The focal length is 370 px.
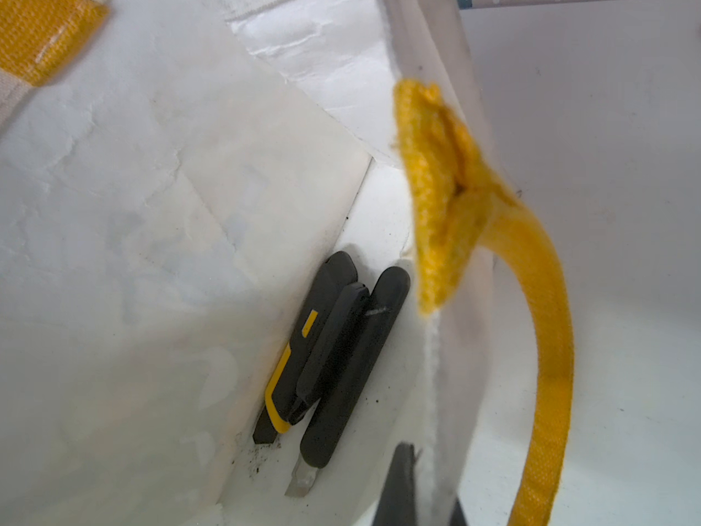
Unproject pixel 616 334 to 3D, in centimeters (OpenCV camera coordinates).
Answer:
(17.7, 4.5, 22.1)

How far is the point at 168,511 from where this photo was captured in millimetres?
285

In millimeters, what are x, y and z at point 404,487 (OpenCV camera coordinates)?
(12, 44, 78)

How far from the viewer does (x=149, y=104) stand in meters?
0.193

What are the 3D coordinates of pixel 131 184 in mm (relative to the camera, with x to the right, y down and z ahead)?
(-107, -37, 208)

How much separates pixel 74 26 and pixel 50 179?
6.1 cm

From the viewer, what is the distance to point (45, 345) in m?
0.212

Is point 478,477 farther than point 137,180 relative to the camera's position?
Yes

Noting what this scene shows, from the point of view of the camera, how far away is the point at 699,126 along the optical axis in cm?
23.0

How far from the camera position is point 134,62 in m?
0.179

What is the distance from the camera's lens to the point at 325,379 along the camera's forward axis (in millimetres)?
283

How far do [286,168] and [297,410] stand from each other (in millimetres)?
165

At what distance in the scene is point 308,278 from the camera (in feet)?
1.042

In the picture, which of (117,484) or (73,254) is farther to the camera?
(117,484)

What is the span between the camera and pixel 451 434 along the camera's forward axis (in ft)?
0.215

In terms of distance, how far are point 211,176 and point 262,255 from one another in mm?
65

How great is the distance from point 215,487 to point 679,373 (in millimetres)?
334

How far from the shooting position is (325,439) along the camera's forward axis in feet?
0.902

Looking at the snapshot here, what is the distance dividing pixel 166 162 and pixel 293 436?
0.206 metres

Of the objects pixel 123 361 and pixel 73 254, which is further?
pixel 123 361

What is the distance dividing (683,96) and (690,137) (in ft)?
0.113
